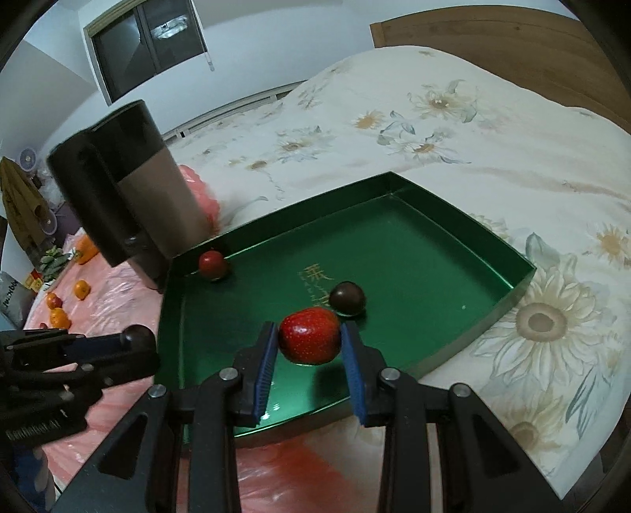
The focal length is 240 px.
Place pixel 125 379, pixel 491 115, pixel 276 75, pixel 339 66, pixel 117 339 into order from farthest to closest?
pixel 276 75, pixel 339 66, pixel 491 115, pixel 117 339, pixel 125 379

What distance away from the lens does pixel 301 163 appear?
1.363 ft

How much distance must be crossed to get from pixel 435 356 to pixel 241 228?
9.17 inches

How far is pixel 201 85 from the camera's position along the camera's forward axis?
135.0cm

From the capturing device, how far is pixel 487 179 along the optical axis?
25.6 cm

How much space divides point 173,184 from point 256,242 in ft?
0.429

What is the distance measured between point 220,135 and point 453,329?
1.067m

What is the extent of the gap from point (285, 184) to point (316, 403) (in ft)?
1.040

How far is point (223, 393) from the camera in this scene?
0.067m

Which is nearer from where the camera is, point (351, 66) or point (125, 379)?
point (125, 379)

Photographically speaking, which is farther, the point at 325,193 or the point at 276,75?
the point at 276,75

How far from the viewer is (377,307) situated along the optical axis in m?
0.183

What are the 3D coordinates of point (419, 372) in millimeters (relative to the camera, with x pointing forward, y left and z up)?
(123, -66, -64)

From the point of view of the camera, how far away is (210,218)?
1.136 ft

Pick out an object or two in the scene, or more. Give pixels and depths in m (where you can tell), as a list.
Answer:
- red round fruit [213,265]: 0.238 m
- red strawberry [310,341]: 0.112 m
- dark round fruit [347,299]: 0.168 m
- green tray [525,272]
- floral quilt [434,118]: 0.405 m

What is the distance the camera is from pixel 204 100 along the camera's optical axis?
4.721ft

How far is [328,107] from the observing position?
61.3 cm

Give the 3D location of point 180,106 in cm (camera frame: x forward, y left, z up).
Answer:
(140.7, 100.9, 124.3)
